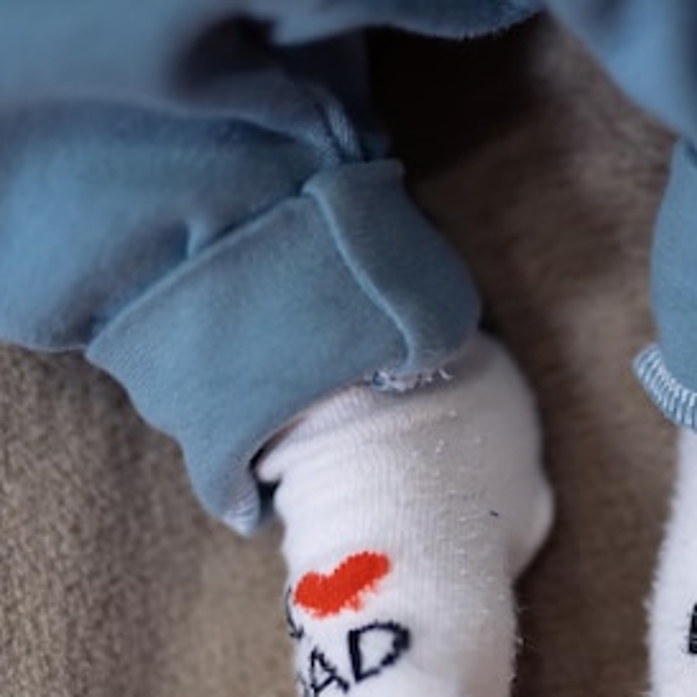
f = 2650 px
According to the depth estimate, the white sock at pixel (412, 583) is 0.48m from the camera.
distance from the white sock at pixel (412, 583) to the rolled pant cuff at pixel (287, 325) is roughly 0.05m
